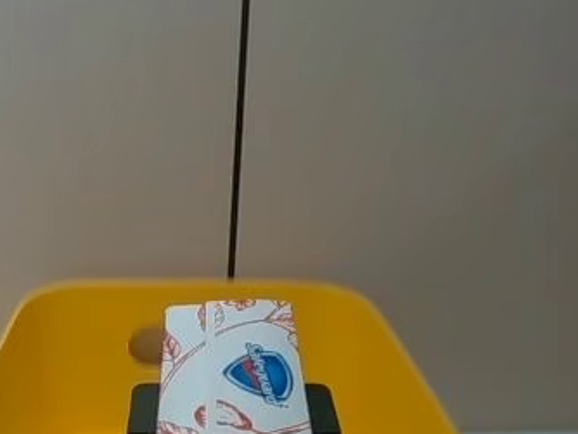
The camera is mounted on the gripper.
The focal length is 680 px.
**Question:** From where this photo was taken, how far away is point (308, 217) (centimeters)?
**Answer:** roughly 40.7 cm

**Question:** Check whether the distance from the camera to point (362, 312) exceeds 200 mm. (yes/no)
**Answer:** yes

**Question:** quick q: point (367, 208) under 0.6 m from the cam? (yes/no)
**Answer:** yes

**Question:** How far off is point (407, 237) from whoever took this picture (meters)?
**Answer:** roughly 0.423 m

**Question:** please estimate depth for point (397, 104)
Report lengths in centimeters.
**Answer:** roughly 39.2 cm

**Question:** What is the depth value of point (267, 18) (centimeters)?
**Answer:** roughly 36.3 cm

